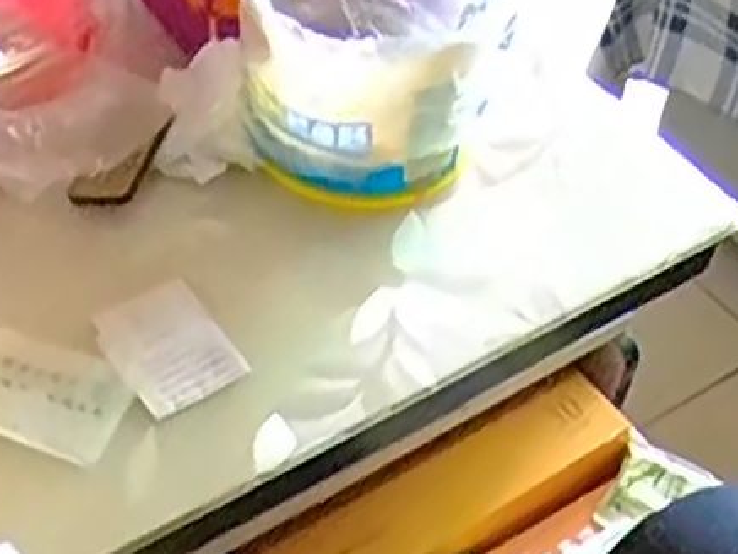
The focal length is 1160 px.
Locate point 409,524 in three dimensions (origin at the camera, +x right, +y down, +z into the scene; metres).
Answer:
(0.026, 0.155, 0.735)

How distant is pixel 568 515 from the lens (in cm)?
77.4

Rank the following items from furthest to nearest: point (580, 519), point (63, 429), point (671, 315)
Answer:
1. point (671, 315)
2. point (580, 519)
3. point (63, 429)

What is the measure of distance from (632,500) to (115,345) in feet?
1.200

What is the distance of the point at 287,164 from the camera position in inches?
26.61

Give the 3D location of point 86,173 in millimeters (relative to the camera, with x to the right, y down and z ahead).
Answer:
(-158, -59, 657)

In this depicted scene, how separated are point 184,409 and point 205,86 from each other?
0.684 feet

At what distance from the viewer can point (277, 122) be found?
664 mm

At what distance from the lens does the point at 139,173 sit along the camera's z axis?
67.6cm

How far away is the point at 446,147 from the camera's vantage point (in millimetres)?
673

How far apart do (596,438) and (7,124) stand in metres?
0.431

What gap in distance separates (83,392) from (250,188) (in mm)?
173

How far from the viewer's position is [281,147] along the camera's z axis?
0.670m

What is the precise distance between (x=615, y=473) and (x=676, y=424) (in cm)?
65.1

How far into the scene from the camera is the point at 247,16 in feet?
2.128

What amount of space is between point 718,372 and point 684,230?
0.556ft

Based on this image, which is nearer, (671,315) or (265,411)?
(265,411)

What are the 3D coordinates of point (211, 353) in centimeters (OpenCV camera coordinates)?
(-8.1, 4.0, 60.5)

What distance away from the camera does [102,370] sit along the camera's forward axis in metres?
0.594

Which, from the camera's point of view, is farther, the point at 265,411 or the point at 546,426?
the point at 546,426

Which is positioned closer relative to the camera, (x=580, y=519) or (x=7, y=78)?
(x=7, y=78)

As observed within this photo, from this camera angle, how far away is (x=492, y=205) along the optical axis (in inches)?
28.29

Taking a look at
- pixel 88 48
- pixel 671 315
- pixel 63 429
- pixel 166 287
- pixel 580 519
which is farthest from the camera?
pixel 671 315
